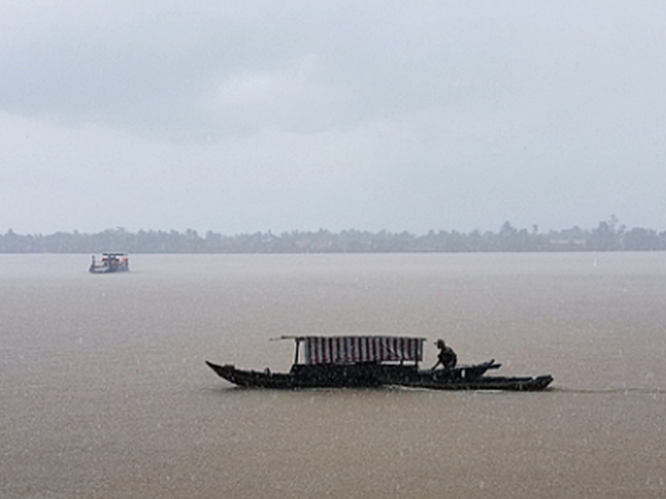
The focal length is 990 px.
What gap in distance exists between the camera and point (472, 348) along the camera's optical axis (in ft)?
151

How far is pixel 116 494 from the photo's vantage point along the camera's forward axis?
64.7 ft

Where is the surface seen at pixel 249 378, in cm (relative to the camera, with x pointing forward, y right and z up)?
(3213, -269, -420)

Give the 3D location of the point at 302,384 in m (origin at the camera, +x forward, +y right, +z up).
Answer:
(31.53, -0.97, -4.30)

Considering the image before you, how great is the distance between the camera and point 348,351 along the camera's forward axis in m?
31.2

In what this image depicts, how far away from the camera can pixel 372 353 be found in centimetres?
3112

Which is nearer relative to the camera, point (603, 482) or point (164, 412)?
point (603, 482)

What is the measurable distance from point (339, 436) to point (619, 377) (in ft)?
47.3

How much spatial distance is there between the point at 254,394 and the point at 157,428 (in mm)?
5380

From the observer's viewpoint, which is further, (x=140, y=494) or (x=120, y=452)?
(x=120, y=452)

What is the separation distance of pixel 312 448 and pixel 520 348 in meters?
23.7

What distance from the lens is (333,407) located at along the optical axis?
94.5ft

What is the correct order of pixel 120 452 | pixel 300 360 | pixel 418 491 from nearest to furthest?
pixel 418 491, pixel 120 452, pixel 300 360

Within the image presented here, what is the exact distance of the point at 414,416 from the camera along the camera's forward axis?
27.3 m

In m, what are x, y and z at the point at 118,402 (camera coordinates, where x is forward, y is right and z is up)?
(30.61, -6.57, -4.71)

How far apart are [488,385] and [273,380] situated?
6871 millimetres

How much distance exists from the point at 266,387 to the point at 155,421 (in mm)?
5466

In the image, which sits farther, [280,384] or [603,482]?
[280,384]

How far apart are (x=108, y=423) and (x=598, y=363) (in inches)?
808

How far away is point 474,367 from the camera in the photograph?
3124cm

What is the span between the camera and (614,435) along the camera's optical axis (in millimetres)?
24575

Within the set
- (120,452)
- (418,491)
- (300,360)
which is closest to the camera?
(418,491)

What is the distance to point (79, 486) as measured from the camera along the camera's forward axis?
20.4 metres
